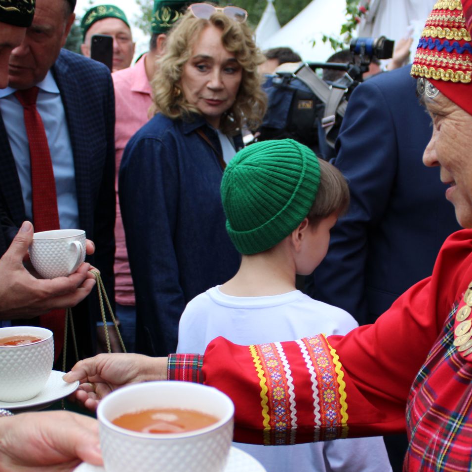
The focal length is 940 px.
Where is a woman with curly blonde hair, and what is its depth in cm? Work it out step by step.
Position in the image: (187, 168)
Opposite edges: (150, 352), (218, 9)
Size in the image = √((218 - 150)² + (352 - 9)²) = 350 px
Real size ≈ 59.1 cm
Distance = focal length · real size / size in the image = 940 · 59.1 / 350 = 158.7 cm
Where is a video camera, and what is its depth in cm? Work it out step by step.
Position in the image: (318, 96)
Opposite edges: (263, 139), (385, 38)
Size in the image = √((385 - 263)² + (139 - 38)²) = 158 px
Real size ≈ 38.1 cm
Distance = focal length · real size / size in the image = 940 · 38.1 / 158 = 226.7 cm
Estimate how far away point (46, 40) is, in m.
1.425
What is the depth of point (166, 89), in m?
1.629
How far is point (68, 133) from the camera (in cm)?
153.3
